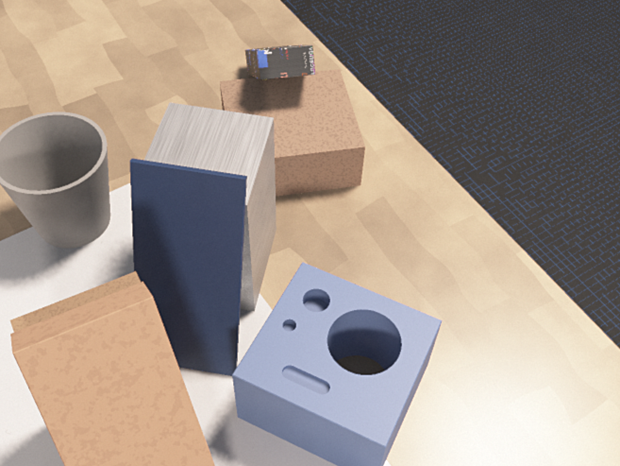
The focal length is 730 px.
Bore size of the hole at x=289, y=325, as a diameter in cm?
0.9 centimetres

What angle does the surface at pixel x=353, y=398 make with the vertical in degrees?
90°

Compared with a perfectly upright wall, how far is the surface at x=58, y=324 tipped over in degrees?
55°

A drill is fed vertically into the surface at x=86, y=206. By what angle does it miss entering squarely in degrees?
81°

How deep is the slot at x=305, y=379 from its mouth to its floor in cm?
0.3 centimetres

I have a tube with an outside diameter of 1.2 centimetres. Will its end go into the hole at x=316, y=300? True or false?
true

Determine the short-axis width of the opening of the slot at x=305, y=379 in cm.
0.9 centimetres

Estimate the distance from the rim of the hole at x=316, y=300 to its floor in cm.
1.2 centimetres

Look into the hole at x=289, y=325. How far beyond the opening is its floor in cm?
0.6 centimetres

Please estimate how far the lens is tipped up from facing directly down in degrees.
38°

